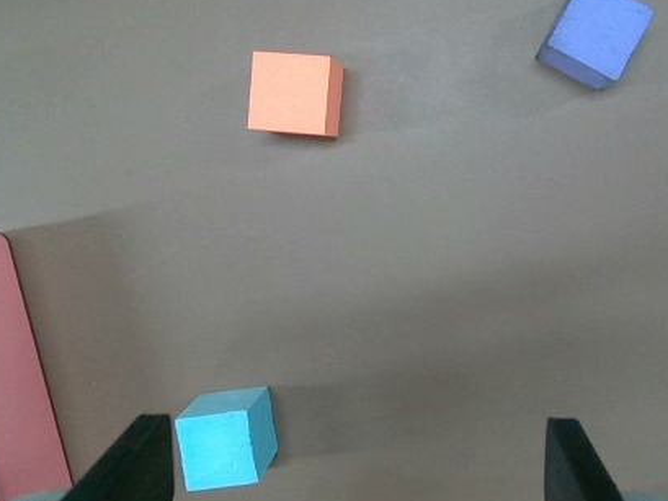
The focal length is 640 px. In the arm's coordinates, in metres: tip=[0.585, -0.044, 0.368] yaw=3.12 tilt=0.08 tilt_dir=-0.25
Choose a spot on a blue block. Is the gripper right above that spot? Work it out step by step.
Blue block: at (601, 23)
Spot straight below the gripper: (426, 234)
Gap right in the picture: about 0.135 m
Gap up in the picture: about 0.162 m
Picture right, in the arm's axes = (cos(yaw), sin(yaw)) = (cos(3.12), sin(3.12)) = (-1.000, 0.022)
Picture up, in the arm's axes = (-sin(yaw), cos(yaw)) = (-0.022, -1.000)
Move = gap right * picture right + gap up * picture up = 0.135 * (-1.000, 0.022) + 0.162 * (-0.022, -1.000) = (-0.139, -0.159) m
New position = tip + move = (0.585, -0.044) + (-0.139, -0.159) = (0.446, -0.203) m
Length of the move = sqrt((-0.139)^2 + (-0.159)^2) = 0.211 m
Lined up (within 0.02 m)? 0.211 >= 0.02, so no
